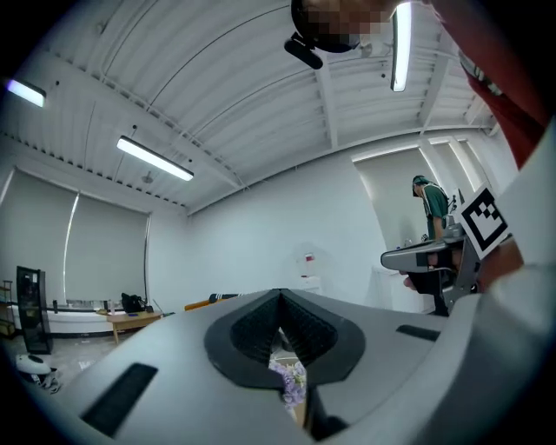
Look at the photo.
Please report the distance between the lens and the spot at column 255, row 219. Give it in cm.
193.7 centimeters
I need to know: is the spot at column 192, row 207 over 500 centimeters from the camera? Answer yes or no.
no
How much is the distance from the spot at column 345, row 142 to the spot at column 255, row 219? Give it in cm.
171.3 centimeters
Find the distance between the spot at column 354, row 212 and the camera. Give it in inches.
59.1 inches
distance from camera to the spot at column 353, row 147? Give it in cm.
156.2 centimeters
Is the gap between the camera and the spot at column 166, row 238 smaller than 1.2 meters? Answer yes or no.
no
